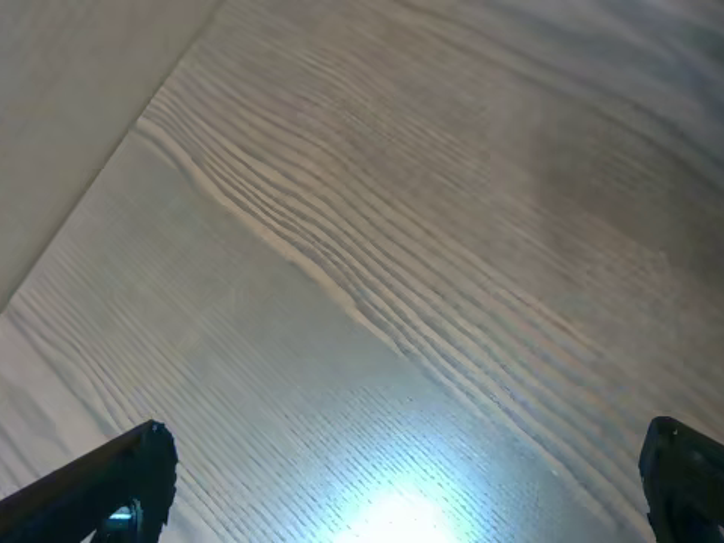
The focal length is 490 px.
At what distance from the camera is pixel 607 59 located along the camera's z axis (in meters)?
0.306

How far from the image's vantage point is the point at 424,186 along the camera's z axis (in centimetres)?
33.3

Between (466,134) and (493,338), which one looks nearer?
(493,338)

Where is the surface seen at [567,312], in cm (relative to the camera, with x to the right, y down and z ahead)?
(12.6, 2.5, 29.0)

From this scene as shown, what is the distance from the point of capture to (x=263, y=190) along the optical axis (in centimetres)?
37.4

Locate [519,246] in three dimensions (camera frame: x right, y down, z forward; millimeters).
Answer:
(101, -16, 306)

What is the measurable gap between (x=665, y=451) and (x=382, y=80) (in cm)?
32.5

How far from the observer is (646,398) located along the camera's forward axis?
26.9 cm

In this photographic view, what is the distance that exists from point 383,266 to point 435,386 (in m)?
0.087

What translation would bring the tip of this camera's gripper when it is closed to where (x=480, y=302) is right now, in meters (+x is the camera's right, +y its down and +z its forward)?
(0.070, -0.014, 0.214)

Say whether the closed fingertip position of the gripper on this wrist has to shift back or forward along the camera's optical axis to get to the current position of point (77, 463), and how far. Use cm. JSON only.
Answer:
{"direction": "back", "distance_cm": 1.9}

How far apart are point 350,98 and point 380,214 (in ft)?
0.306

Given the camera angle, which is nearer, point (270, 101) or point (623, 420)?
point (623, 420)

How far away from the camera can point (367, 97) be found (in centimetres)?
35.8

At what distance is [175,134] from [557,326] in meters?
0.330

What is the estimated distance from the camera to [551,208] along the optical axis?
11.93 inches

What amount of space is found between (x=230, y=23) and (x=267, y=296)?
0.232m

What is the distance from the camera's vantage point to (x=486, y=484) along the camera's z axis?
29.1 centimetres

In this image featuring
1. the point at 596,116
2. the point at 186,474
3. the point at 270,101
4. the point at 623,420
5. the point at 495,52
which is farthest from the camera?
the point at 270,101

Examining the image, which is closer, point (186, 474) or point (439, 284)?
point (439, 284)

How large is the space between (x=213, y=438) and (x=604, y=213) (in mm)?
305

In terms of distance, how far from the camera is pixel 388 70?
0.356m

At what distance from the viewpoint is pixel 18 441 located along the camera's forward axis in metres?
0.415

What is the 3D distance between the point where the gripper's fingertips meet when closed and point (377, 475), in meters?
0.239

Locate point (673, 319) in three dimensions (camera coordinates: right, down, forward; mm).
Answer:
(181, 28, 271)

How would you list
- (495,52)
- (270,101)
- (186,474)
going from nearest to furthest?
1. (495,52)
2. (186,474)
3. (270,101)

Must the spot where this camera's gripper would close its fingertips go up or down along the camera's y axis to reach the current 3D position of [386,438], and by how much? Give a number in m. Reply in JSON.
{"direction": "down", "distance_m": 0.074}
